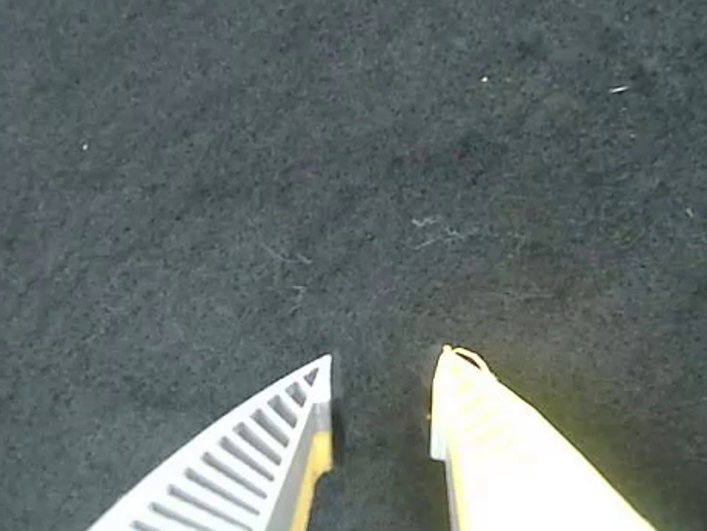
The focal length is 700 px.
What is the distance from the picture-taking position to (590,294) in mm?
140

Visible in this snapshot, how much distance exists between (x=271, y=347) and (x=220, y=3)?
7.9 centimetres

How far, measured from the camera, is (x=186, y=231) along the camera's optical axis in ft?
0.52

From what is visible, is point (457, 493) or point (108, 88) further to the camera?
point (108, 88)

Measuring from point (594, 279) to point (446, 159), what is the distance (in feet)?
0.13

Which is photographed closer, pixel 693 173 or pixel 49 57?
pixel 693 173

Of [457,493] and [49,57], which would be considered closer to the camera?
[457,493]

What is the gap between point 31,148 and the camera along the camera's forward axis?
0.546 feet

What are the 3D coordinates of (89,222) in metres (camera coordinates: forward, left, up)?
(0.162, 0.060, 0.010)

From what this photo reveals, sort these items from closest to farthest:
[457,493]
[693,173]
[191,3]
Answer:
[457,493] → [693,173] → [191,3]

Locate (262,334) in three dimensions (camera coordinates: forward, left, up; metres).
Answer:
(0.151, 0.020, -0.015)

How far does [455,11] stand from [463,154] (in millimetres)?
32

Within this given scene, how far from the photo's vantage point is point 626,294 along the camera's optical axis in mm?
139

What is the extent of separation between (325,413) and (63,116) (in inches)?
3.87

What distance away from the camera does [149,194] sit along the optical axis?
0.16 meters

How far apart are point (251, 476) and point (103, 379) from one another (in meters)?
0.07

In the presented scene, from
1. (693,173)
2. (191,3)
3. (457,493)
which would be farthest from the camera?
(191,3)

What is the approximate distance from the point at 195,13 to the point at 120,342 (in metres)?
0.08

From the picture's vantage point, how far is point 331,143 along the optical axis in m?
0.15

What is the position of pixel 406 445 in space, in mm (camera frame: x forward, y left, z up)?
(143, -11, -37)

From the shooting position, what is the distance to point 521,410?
0.11 m

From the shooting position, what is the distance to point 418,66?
153 mm

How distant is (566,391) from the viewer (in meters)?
0.14
